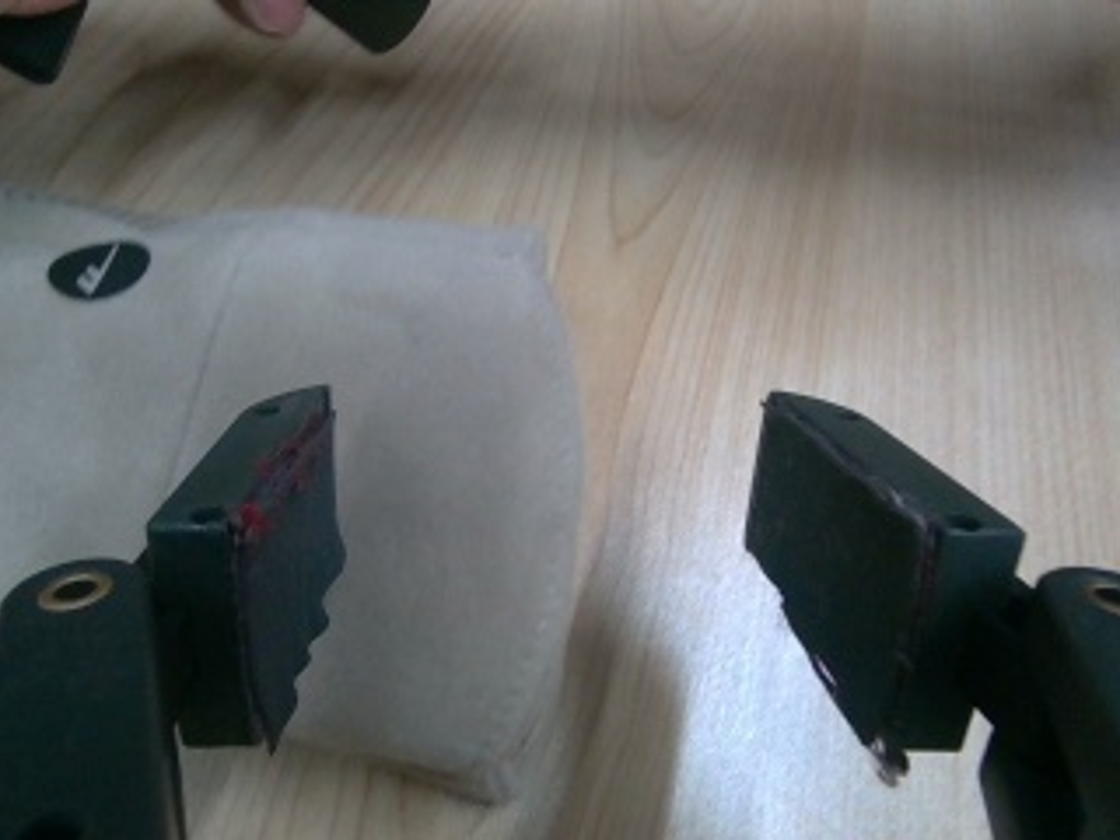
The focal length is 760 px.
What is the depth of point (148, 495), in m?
0.112
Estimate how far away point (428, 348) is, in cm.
12.4
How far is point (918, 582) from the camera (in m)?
0.069
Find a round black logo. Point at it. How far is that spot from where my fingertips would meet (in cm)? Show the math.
Where the fingertips would meet: pixel (540, 471), depth ≈ 11.4 cm
Round black logo: pixel (96, 271), depth ≈ 13.0 cm
Ahead = object depth - fingertip depth = 13.0 - 11.4 = 1.6 cm
Right of the fingertips ≈ -7.5 cm
Down from the fingertips ≈ -3.3 cm
Straight-line distance = sqrt(ahead^2 + right^2 + down^2) = sqrt(1.6^2 + (-7.5)^2 + (-3.3)^2) = 8.3 cm
